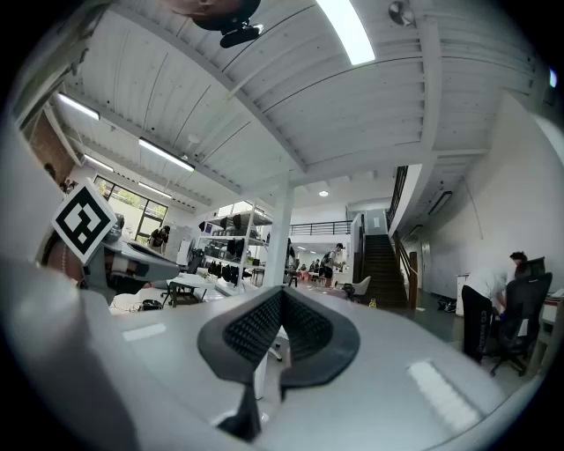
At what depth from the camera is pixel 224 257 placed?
84.75 inches

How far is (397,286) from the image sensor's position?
2.807 m

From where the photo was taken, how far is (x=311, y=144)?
1843 millimetres

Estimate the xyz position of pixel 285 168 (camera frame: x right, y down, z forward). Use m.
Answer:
(-0.032, -1.044, 2.465)

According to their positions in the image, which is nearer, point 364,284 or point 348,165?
point 364,284

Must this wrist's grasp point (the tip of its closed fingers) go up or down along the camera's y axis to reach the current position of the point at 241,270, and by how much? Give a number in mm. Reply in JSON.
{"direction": "down", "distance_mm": 626}

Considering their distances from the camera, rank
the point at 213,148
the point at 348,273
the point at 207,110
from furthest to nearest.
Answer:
the point at 348,273
the point at 213,148
the point at 207,110

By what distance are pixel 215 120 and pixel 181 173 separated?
2.231 meters

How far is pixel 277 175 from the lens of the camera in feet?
8.691

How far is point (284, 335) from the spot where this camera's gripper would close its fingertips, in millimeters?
763

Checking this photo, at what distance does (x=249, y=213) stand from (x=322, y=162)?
149.9 cm

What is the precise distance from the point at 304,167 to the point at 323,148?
493mm

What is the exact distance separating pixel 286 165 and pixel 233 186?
5.178ft

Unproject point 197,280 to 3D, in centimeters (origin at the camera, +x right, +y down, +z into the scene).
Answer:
(-131.4, 86.3, 164.8)

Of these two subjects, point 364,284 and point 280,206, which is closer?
point 364,284

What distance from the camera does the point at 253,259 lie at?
7.631 ft

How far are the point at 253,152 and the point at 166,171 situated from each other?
107.21 inches

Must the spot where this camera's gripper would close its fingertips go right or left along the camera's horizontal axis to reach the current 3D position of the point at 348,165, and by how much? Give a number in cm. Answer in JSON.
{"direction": "right", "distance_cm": 95.0}

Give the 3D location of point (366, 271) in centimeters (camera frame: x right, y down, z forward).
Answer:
(269.8, 168.6, 395.4)

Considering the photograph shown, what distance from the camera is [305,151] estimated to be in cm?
198.4

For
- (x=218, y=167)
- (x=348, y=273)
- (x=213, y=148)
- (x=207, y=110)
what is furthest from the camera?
(x=348, y=273)

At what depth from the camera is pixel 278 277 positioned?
200.2 cm

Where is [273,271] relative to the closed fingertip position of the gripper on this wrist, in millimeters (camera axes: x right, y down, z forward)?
(-193, 705, 1838)

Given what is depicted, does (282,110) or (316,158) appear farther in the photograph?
(316,158)

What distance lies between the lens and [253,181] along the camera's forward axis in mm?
2988

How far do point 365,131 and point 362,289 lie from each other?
2162 millimetres

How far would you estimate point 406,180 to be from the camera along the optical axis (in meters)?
2.266
